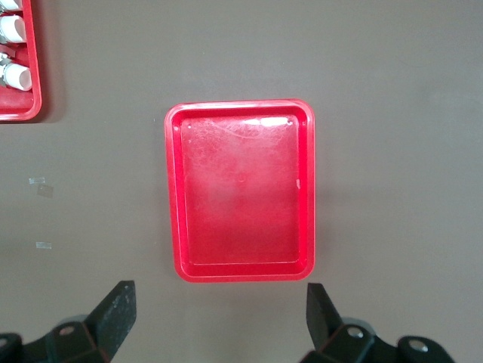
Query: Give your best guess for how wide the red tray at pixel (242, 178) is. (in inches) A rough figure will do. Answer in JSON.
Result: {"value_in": 10}
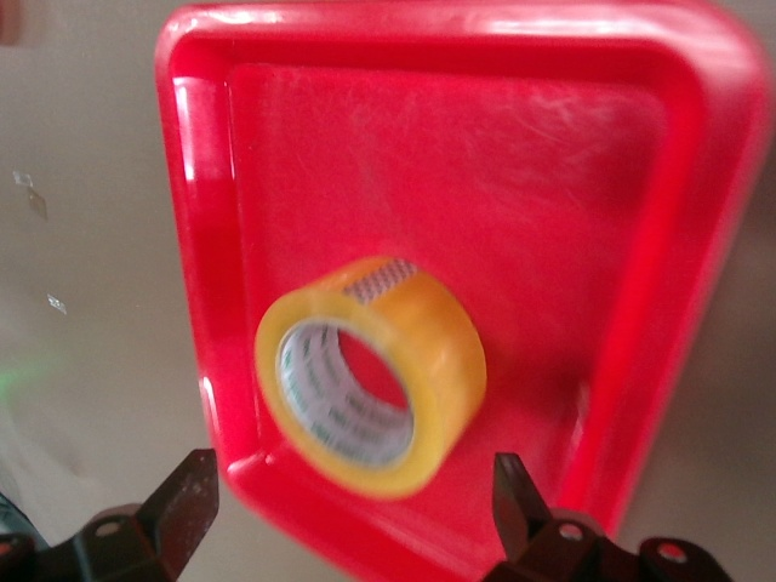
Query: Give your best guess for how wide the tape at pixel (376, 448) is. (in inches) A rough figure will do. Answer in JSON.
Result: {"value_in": 4}
